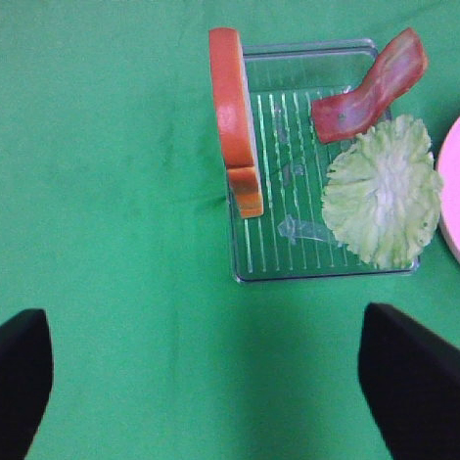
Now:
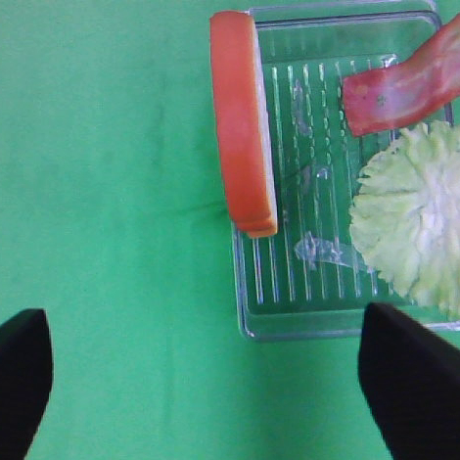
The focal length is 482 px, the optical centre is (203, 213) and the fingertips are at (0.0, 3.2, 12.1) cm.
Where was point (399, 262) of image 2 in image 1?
[363, 236]
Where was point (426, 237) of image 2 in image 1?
[381, 212]
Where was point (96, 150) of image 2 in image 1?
[119, 154]
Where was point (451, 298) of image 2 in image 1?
[402, 251]
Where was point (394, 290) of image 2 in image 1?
[361, 259]
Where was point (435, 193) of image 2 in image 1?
[384, 176]
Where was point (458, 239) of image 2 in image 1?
[402, 204]
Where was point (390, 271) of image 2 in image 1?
[356, 244]
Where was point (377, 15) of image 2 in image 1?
[332, 51]
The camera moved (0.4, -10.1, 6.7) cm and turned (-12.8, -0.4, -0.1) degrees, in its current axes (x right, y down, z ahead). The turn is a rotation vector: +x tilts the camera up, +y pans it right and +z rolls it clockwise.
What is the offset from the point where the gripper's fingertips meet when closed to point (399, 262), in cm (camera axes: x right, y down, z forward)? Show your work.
Match in image 1: (363, 236)
Lens distortion: small
With the camera's turn undone = (363, 236) rotated by (12.8, 0.4, 0.1) degrees = (369, 128)
Disparity in y = 128 - 262 = -134 px
Pixels from centre = 128 - 213 = -85 px
Depth = (focal length * move down - pixels from centre * move ahead) / disparity = (482 * (-10.1) - (-85) * 6.7) / (-134) = (-4868.2 - (-569.5)) / (-134) = -4298.7 / (-134) = 32.1 cm
Right of the camera = (x - centre x) * depth / focal length = (399 - 203) * 32.1 / 482 = 13.1 cm
Down from the camera = (y - centre y) * depth / focal length = (262 - 213) * 32.1 / 482 = 3.3 cm
From the fingertips = (right, down, depth) - fingertips = (13.1, 3.3, 32.1) - (0.0, 3.2, 12.1) = (13.1, 0.1, 20.0) cm
If I closed now, would that point be between the fingertips? no
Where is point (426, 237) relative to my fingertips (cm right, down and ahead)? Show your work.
Match in image 1: (381, 212)
Lens distortion: small
With the camera's turn undone = (381, 212) rotated by (12.8, 0.4, 0.1) degrees = (390, 103)
Disparity in y = 103 - 237 = -134 px
Pixels from centre = 103 - 213 = -110 px
Depth = (focal length * move down - pixels from centre * move ahead) / disparity = (482 * (-10.1) - (-110) * 6.7) / (-134) = (-4868.2 - (-737)) / (-134) = -4131.2 / (-134) = 30.8 cm
Right of the camera ~ 14.1 cm
Down from the camera ~ 1.5 cm
From the fingertips = (right, down, depth) - fingertips = (14.1, 1.5, 30.8) - (0.0, 3.2, 12.1) = (14.1, -1.7, 18.7) cm
If I closed now, would that point be between the fingertips? no
